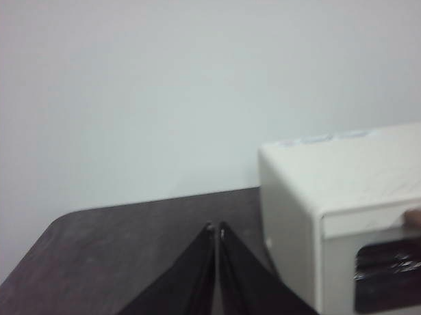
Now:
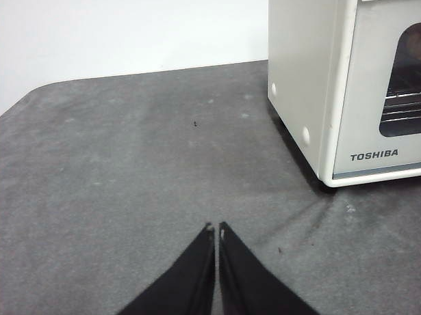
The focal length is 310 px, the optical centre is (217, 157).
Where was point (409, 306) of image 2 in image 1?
out of view
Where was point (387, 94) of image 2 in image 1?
[354, 286]
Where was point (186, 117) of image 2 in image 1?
hidden
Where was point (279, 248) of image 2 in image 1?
out of view
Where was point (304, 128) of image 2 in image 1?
hidden
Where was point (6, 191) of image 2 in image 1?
out of view
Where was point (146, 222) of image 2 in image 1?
out of view
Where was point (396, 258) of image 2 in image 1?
out of view
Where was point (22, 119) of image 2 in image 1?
[48, 257]
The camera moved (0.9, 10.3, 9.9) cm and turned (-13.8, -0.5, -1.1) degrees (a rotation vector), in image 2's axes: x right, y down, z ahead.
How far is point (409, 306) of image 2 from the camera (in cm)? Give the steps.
Same point in image 1: out of view, so can't triangulate
Depth ≈ 20.7 cm
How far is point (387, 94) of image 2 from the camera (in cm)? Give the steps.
Same point in image 1: (354, 286)
Lens distortion: small
Corrected for the turn = (354, 286) rotated by (13.8, 0.5, 1.1) degrees = (346, 208)
Parallax in y = 208 - 94 = 114 px
Pixels from centre = 208 - 157 = 51 px
Depth = (focal length × move down - pixels from centre × move ahead) / parallax = (310 × 10.3 - 51 × 9.9) / 114 = (3193 - 504.9) / 114 = 2688.1 / 114 = 23.6 cm
